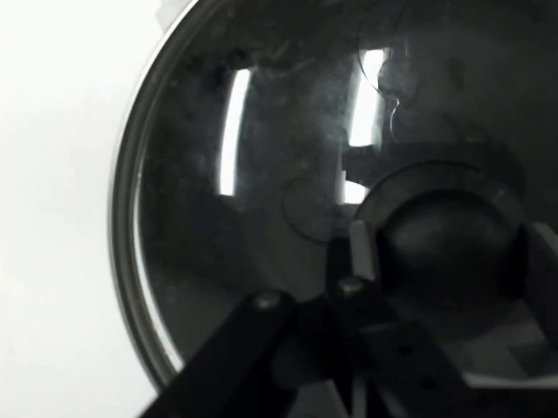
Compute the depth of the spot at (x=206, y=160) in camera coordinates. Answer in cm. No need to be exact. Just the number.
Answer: 22
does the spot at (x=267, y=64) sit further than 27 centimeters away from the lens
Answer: no
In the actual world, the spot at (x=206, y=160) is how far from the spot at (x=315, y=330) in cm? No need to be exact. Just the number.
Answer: 12
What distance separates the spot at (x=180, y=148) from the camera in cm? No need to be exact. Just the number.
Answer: 22
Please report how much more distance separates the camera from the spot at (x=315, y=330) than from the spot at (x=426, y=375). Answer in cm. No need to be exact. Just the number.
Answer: 3
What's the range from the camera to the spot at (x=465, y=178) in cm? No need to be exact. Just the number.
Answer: 16
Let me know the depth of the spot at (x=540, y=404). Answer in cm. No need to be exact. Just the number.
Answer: 9
